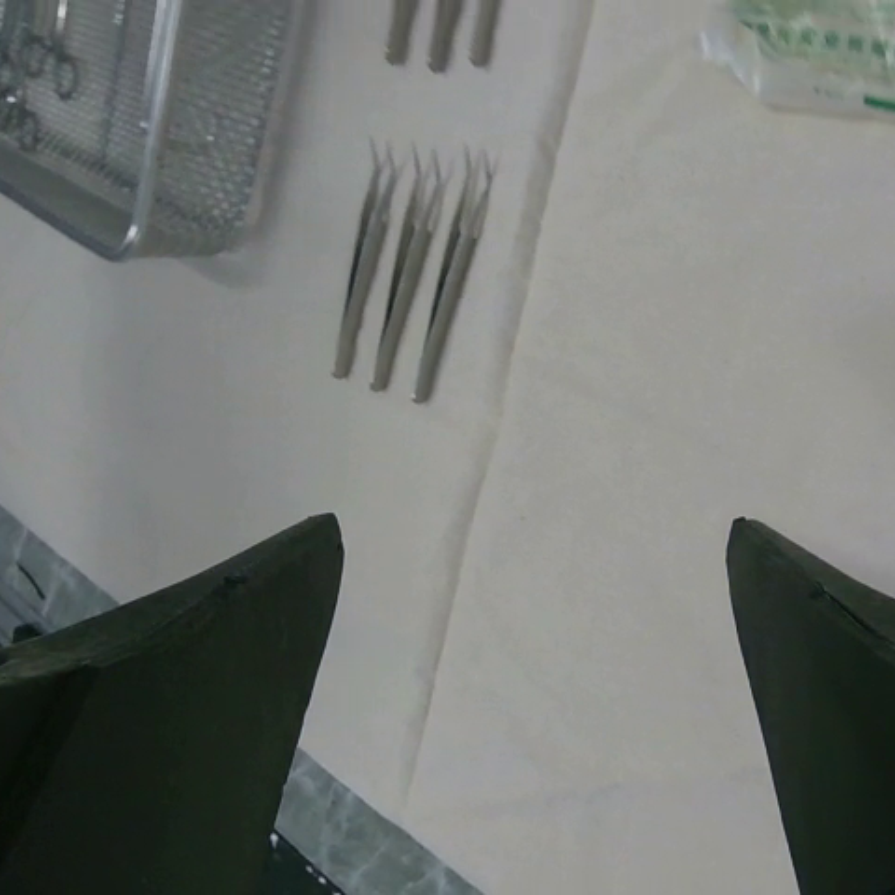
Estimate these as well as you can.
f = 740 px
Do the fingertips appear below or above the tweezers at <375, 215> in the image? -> below
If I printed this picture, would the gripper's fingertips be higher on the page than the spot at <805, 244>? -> no
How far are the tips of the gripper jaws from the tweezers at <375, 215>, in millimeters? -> 263
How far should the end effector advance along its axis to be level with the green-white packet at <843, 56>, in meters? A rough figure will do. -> 0.16
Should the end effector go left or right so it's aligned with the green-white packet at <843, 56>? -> right
